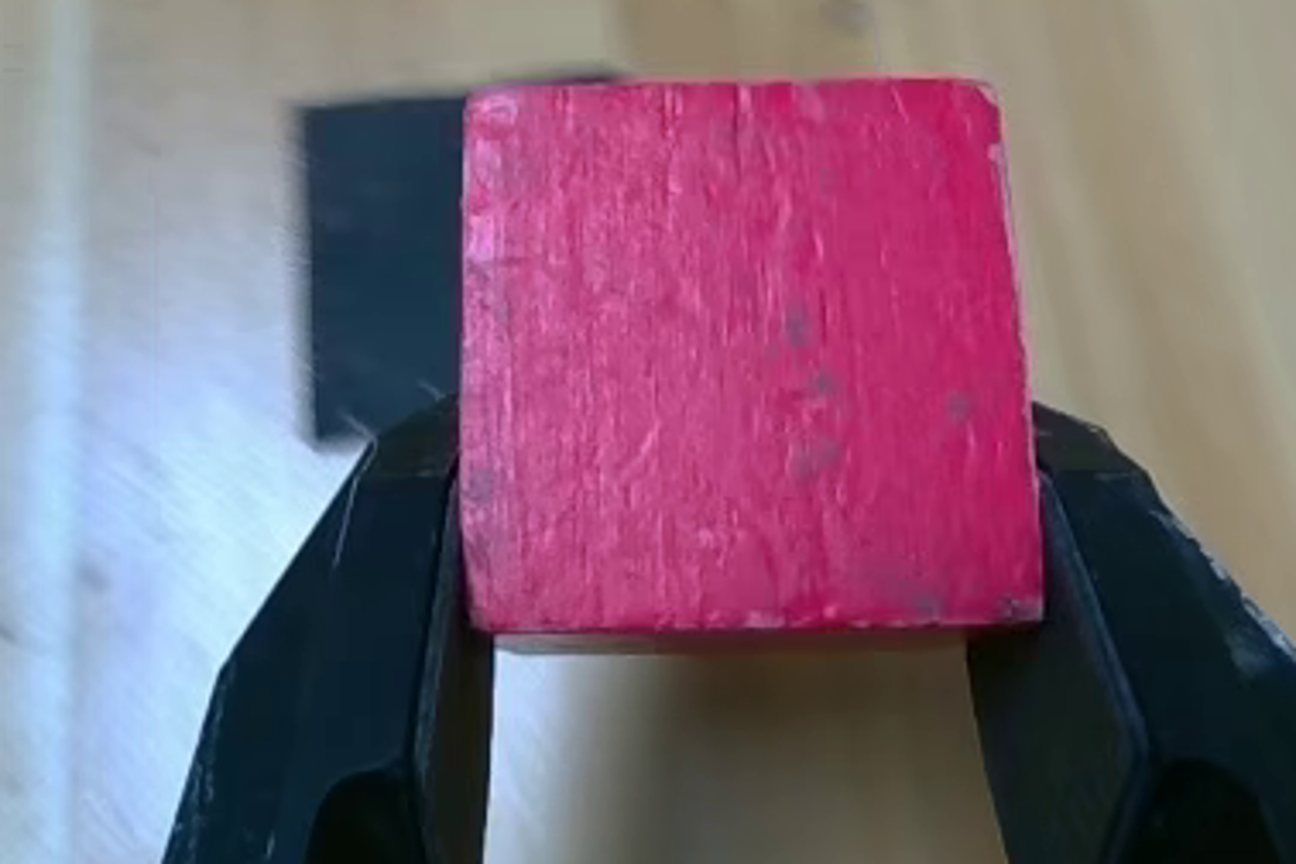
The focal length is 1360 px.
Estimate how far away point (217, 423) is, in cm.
17.9
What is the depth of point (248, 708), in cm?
8.5
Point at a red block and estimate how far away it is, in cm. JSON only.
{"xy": [745, 344], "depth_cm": 9.6}
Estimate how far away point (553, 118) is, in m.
0.101
